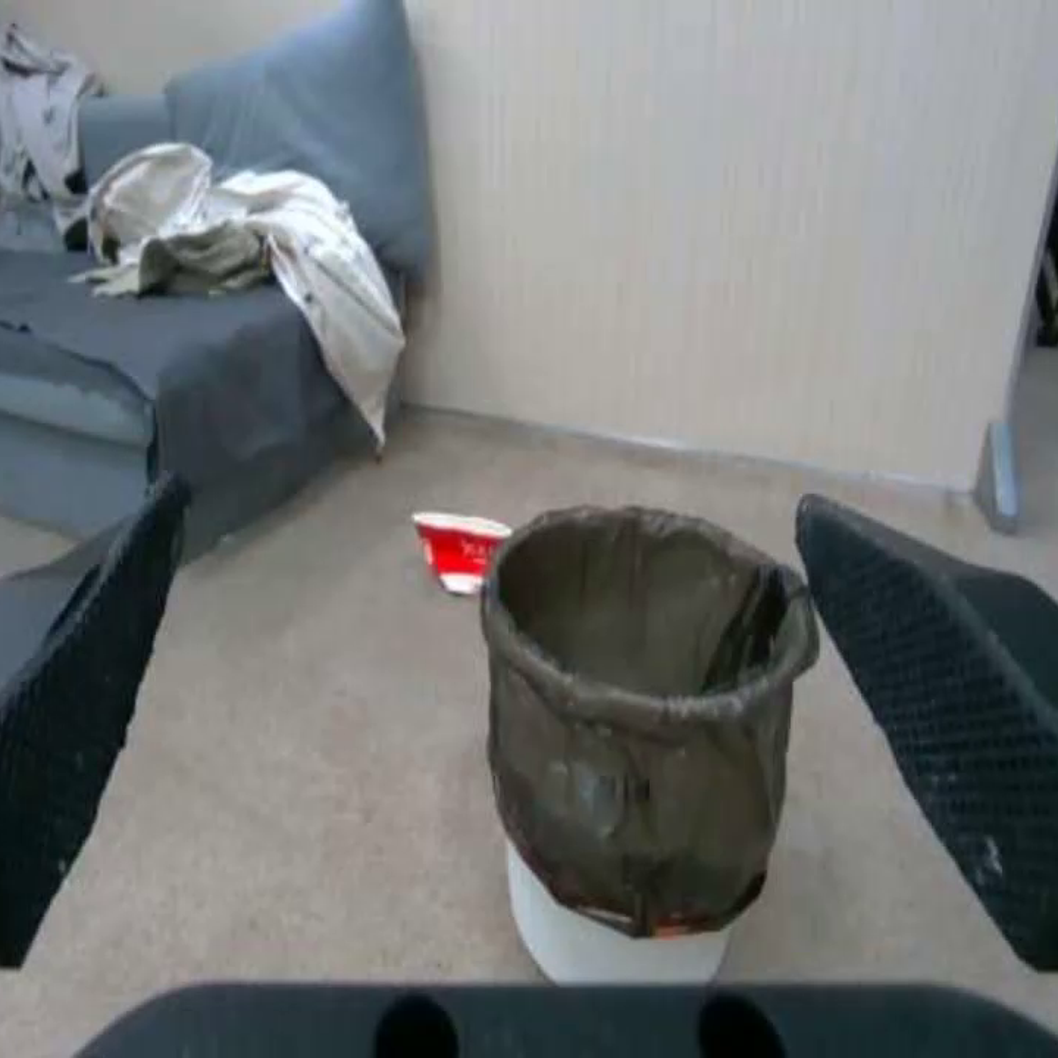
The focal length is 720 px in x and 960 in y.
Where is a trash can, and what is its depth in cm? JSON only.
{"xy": [651, 641], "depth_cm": 67.4}
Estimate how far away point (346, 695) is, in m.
0.913
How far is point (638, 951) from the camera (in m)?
0.528
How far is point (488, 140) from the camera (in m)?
1.494
